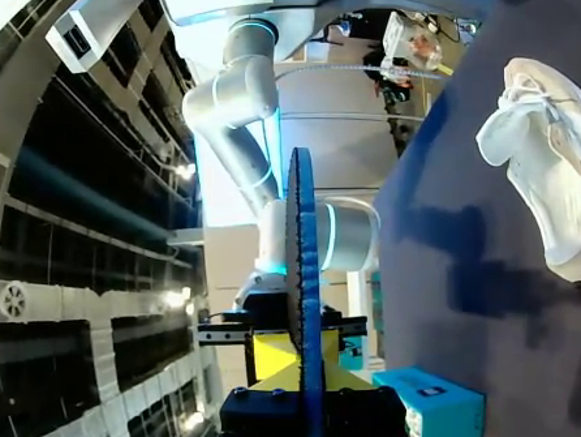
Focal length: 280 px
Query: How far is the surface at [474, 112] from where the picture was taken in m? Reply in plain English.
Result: Depth: 0.40 meters.
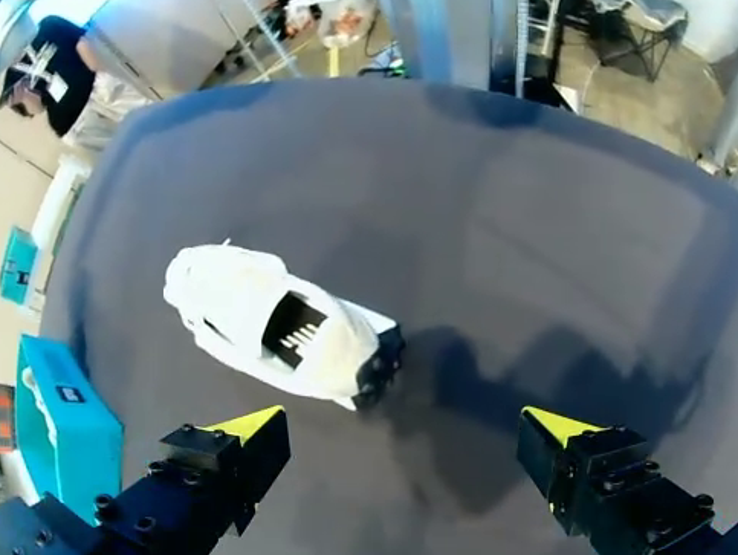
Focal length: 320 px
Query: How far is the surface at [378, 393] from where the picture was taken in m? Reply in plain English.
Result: Depth: 0.29 meters.
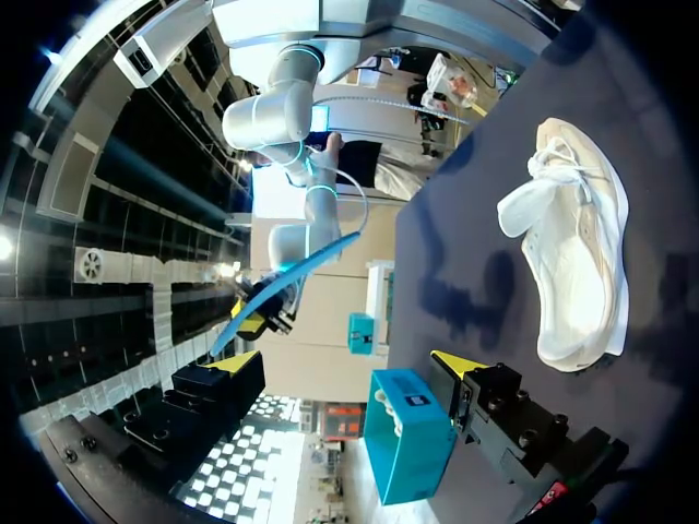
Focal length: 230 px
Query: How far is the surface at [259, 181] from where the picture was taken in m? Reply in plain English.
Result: Depth: 1.92 meters.
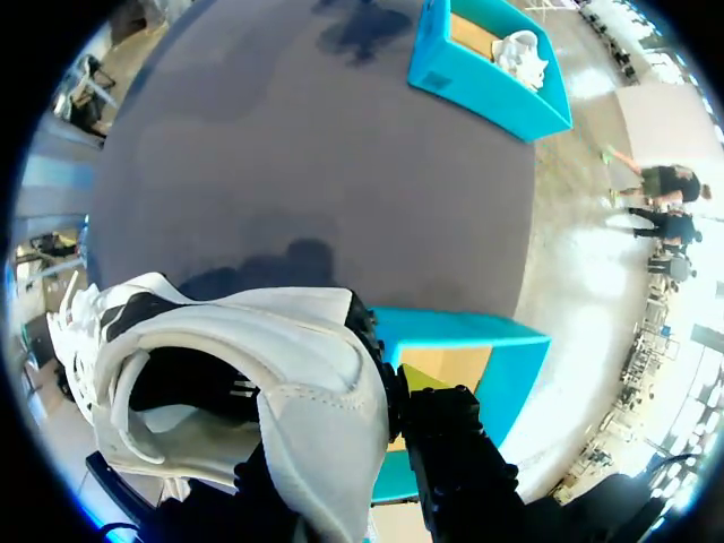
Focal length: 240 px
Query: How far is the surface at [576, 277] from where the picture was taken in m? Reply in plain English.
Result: Depth: 1.71 meters.
